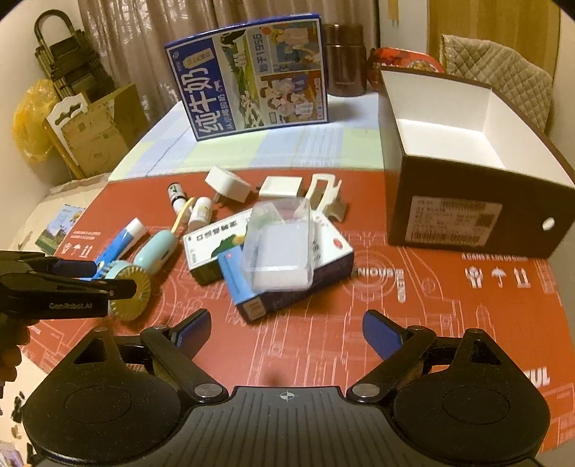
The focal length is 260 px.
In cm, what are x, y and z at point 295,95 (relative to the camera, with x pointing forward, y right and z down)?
(44.3, 1.6, -28.4)

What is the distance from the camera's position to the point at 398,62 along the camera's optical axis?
499 mm

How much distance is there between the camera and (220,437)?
0.138 ft

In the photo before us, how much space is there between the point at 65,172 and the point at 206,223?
57.86 inches

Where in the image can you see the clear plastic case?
(279, 248)

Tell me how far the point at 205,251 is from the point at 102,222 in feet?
0.911

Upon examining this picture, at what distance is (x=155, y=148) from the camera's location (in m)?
0.539

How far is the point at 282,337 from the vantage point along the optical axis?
0.240 metres

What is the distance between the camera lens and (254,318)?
0.812 feet

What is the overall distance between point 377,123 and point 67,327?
2.078 ft

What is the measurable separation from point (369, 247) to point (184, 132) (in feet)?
1.692

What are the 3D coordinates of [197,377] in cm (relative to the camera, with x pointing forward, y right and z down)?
(6.3, -2.3, 3.4)

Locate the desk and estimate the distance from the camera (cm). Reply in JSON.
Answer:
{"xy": [449, 305], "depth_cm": 23.0}

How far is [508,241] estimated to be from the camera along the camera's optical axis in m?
0.232

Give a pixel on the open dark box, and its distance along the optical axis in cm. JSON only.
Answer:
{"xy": [467, 172], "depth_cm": 18.9}

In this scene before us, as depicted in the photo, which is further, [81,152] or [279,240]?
[81,152]

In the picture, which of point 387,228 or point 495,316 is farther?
point 387,228

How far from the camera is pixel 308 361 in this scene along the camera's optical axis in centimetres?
22.1

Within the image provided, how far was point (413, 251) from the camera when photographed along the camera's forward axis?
279mm
